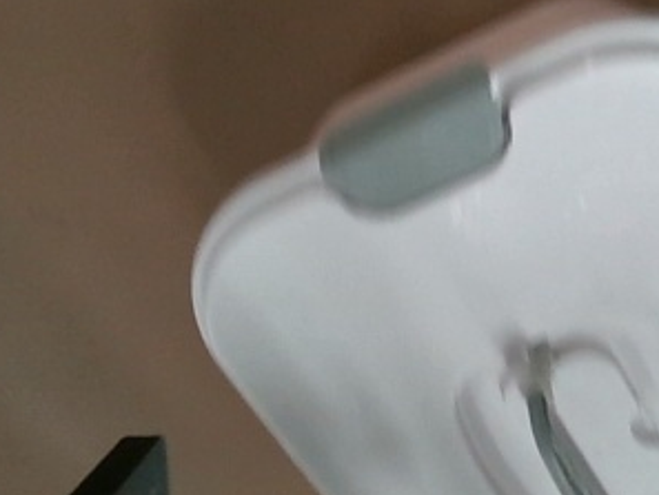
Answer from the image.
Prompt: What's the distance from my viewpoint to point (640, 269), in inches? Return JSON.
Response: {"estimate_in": 12.0}

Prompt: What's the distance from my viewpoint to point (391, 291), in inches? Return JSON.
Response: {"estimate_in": 12.8}

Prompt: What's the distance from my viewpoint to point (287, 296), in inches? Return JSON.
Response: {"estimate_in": 13.1}

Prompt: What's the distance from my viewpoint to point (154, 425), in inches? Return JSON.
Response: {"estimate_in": 23.3}

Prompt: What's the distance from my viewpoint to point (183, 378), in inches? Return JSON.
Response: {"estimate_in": 22.4}

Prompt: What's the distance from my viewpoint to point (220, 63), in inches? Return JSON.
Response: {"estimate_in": 17.8}

